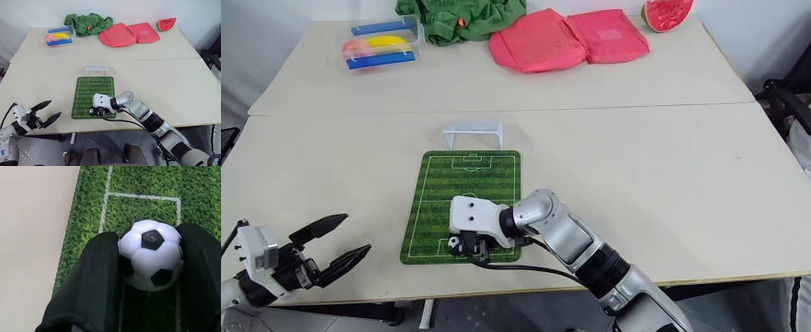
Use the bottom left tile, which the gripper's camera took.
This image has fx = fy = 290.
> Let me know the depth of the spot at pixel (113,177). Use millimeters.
About 116mm from the camera.
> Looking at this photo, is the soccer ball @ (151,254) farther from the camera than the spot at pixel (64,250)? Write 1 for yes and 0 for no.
0
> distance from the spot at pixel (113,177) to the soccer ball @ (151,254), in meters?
Roughly 0.049m in a straight line.
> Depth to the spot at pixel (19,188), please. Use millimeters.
Approximately 119mm.
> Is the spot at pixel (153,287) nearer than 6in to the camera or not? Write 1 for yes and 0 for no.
1
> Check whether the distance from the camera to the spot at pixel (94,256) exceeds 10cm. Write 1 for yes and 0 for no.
0
